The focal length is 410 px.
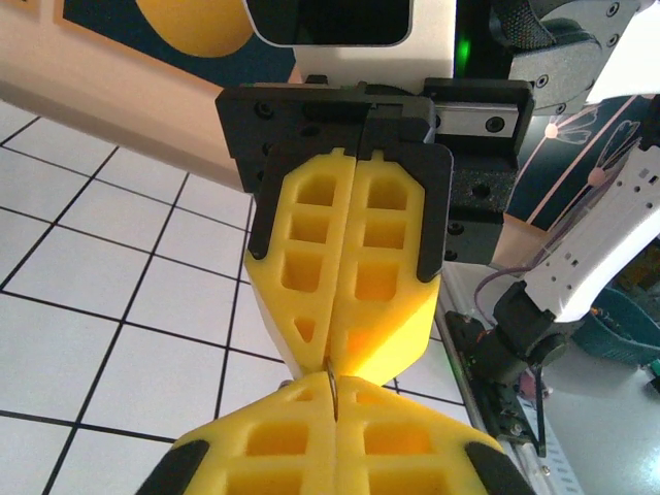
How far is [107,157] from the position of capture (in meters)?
0.544

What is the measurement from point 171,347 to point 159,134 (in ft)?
1.333

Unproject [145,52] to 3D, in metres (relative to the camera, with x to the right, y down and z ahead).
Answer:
(-0.262, -0.284, 0.580)

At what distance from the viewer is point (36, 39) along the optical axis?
560 millimetres

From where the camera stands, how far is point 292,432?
72 millimetres

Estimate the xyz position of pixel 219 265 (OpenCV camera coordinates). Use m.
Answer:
(-0.130, 0.019, 0.487)

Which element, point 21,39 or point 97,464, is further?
point 21,39

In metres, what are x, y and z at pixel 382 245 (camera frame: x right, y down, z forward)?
(0.014, -0.001, 0.109)

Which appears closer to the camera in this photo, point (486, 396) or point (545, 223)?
point (486, 396)

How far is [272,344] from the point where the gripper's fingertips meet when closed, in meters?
0.353

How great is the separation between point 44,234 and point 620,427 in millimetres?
814

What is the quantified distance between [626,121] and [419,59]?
77.0cm

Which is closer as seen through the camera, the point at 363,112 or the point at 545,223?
the point at 363,112

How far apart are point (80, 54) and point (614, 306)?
3.640ft

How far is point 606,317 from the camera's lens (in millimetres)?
886

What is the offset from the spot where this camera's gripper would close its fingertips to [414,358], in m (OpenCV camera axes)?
(0.022, -0.004, 0.018)

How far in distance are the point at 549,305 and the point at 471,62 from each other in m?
0.357

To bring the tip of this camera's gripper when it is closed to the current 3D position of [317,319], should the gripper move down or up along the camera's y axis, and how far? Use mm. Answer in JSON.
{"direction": "up", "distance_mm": 18}

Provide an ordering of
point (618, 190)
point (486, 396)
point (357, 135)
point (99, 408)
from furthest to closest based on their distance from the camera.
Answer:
1. point (486, 396)
2. point (618, 190)
3. point (99, 408)
4. point (357, 135)

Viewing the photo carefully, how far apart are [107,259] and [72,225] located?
59 mm

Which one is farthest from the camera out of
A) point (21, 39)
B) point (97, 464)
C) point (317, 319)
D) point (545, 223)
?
point (545, 223)

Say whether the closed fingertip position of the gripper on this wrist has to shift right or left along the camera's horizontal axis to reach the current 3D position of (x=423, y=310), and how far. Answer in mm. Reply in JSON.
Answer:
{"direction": "right", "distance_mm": 22}

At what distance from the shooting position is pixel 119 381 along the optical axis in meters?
0.333

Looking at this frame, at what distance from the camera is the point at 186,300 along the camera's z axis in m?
0.427

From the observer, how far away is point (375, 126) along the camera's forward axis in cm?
11.6

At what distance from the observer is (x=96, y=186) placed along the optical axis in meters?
0.493

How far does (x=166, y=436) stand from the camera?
31.8cm
